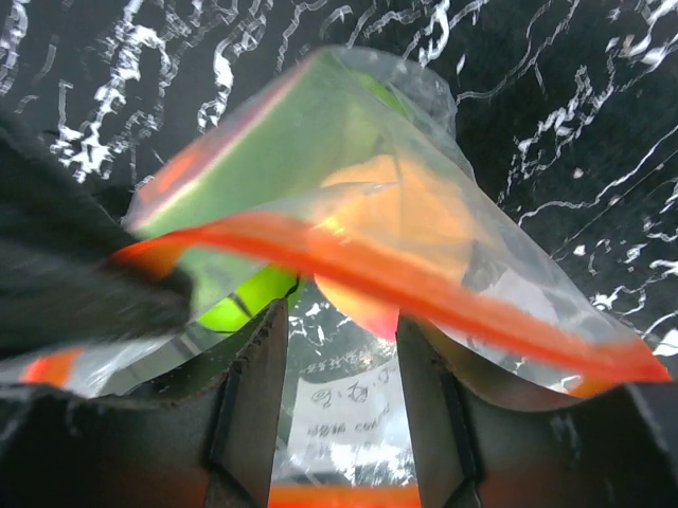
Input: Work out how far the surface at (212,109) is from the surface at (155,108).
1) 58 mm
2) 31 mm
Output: 1)
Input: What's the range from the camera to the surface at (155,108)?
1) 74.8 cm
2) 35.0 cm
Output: 2)
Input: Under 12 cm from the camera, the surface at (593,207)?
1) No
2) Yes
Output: 1)
